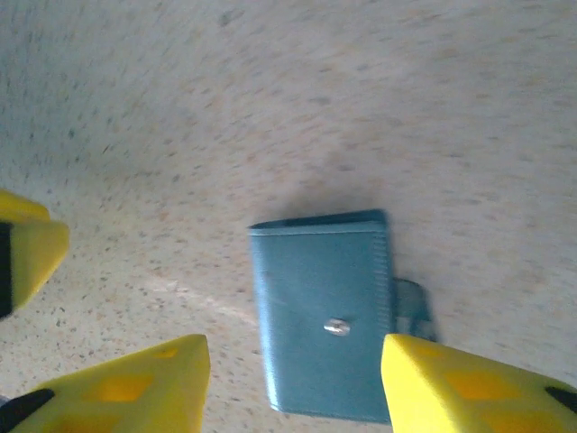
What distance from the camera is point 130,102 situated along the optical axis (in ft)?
0.684

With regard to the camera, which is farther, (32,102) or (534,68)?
(32,102)

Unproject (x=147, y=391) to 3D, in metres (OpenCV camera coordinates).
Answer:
(-0.026, 0.031, 0.064)

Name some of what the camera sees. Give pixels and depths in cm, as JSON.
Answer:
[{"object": "table", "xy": [361, 108], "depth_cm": 19.1}, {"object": "card holder", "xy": [325, 316], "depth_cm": 18.0}]

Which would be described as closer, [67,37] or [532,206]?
[532,206]

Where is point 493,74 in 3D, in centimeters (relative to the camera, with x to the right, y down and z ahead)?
(10.4, -7.5, 17.9)

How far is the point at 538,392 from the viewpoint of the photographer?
61mm

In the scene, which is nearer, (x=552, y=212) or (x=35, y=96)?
(x=552, y=212)

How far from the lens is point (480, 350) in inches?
7.74

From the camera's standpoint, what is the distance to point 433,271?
0.641ft

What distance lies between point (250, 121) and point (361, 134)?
0.206 ft

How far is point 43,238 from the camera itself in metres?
0.140

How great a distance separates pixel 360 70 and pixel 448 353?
0.156 m

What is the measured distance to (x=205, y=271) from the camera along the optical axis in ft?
0.703

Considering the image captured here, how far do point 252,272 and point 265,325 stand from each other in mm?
31

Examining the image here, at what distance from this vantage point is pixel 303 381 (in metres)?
0.190

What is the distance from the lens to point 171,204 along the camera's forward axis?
0.697 feet

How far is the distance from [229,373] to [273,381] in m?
0.038
